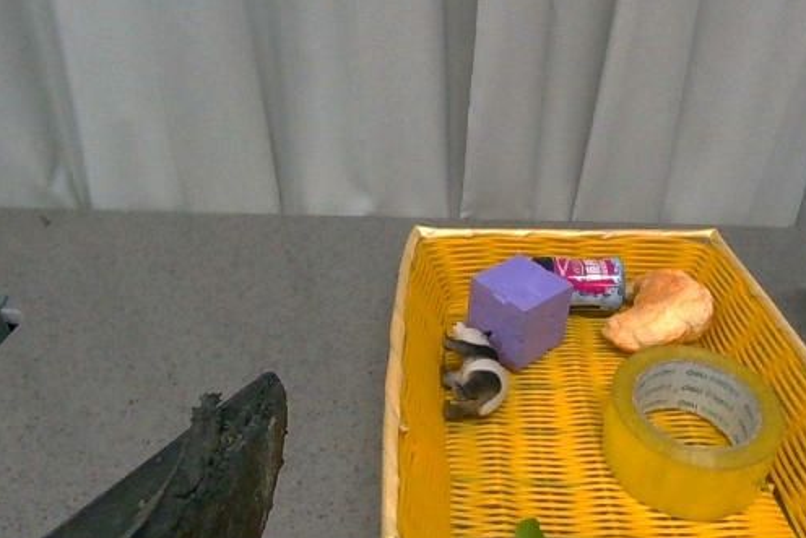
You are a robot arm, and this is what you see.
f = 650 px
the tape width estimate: 10 centimeters
